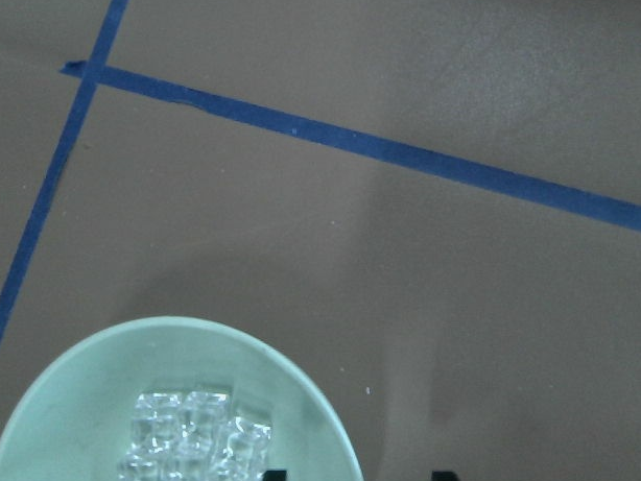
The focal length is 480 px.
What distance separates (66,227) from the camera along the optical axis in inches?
9.28

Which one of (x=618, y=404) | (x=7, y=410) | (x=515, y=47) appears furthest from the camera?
(x=7, y=410)

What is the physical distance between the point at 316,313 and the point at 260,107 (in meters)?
0.099

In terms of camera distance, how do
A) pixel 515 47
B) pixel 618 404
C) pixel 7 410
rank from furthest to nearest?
pixel 7 410 → pixel 515 47 → pixel 618 404

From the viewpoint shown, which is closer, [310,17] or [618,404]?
[618,404]

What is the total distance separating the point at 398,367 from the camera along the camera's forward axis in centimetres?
20.1

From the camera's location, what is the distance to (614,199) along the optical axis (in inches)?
7.65

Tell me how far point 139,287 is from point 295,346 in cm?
7.9

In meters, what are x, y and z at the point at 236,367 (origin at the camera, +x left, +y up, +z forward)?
(0.035, -0.052, 0.199)

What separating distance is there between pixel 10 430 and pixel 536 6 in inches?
10.64

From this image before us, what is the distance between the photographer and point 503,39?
0.209 m

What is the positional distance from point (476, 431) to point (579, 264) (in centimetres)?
7.9

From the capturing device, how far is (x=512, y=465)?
0.190 m

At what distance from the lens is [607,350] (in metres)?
0.189

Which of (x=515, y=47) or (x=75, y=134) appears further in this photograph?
(x=75, y=134)

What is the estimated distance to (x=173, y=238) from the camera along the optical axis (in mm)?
225

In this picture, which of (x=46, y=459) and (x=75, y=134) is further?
(x=75, y=134)

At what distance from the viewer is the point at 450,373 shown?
19.8 centimetres

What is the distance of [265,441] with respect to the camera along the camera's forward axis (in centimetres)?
20.0

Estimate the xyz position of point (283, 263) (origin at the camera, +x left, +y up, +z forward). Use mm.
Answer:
(17, -10, 215)

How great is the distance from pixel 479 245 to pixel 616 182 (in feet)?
0.195

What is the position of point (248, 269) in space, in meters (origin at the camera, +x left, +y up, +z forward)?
(0.032, -0.013, 0.217)

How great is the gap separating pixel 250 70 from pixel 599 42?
0.503 feet
